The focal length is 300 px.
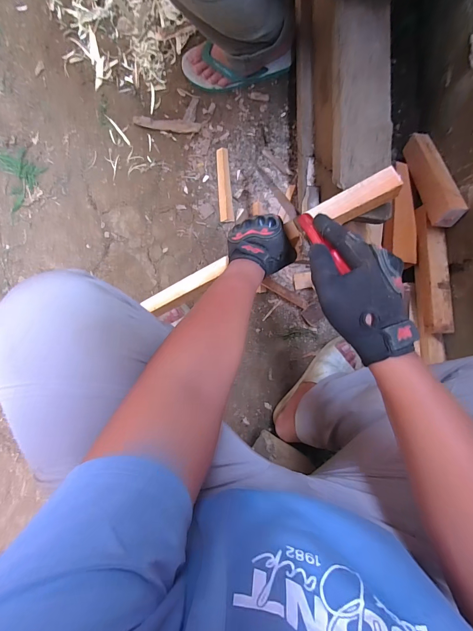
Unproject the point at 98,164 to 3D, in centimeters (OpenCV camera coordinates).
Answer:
(-36.2, -39.7, 79.7)

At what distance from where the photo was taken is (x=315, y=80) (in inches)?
25.89

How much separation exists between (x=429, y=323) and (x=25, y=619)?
739mm

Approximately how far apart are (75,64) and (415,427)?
3.427ft

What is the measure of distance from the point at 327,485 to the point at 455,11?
0.912m

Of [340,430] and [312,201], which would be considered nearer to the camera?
[340,430]

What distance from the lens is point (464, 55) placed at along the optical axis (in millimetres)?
590

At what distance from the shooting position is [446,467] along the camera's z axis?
0.272m

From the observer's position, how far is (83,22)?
0.738 m

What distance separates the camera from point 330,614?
0.219m

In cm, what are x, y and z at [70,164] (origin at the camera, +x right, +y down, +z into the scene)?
(-43.8, -40.0, 80.3)

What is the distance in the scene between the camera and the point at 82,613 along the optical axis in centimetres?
14.8

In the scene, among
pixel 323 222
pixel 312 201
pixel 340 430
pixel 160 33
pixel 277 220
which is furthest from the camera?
pixel 160 33

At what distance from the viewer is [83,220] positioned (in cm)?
80.4

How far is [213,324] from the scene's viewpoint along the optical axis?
35.3 centimetres

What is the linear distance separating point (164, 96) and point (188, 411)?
0.820 m

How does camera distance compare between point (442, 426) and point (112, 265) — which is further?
point (112, 265)

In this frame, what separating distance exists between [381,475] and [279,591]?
0.801ft

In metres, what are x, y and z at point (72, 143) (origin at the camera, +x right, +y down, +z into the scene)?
(-0.432, -0.452, 0.799)

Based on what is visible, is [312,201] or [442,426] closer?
[442,426]

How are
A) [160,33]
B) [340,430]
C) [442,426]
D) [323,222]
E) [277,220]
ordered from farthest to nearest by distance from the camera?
1. [160,33]
2. [340,430]
3. [277,220]
4. [323,222]
5. [442,426]

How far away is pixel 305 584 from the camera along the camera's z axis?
23.5cm

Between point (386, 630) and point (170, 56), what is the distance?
104.1 cm
